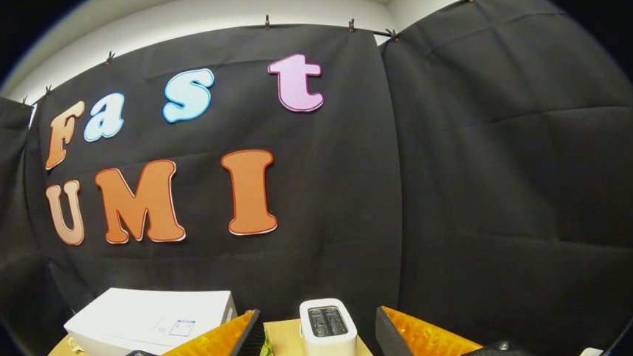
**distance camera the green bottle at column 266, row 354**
440 millimeters.

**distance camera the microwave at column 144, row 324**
304 millimeters.

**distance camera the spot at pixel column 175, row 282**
656 millimeters.

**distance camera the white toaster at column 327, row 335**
406 millimeters.

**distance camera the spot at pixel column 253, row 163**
760 millimeters.

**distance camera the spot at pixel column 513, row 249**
450 millimeters.

